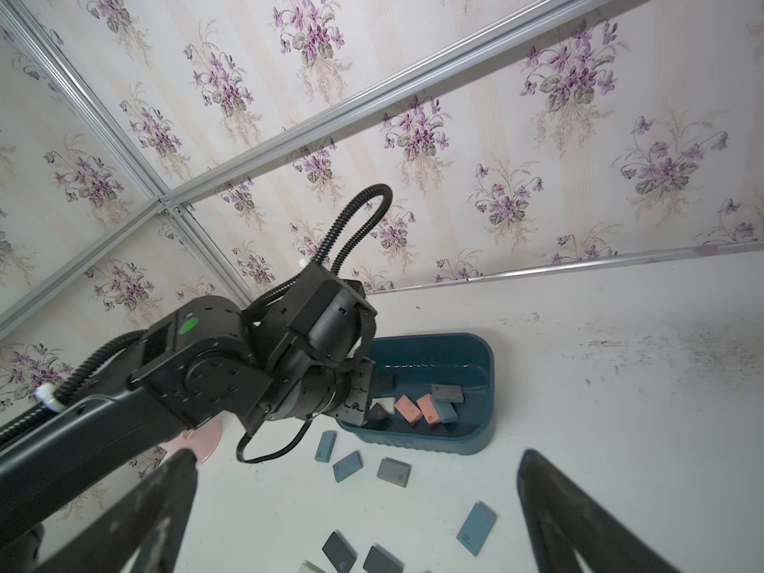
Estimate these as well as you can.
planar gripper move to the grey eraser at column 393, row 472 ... 60 mm to the right, then 344 mm down
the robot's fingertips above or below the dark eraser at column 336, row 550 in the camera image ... above
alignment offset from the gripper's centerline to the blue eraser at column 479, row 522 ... 150 mm to the right, then 314 mm down
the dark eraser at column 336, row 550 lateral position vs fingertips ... 21 mm to the left
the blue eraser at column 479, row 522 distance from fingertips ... 383 mm
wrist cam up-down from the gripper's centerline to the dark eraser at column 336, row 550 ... 395 mm down
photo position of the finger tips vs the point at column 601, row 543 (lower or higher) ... higher
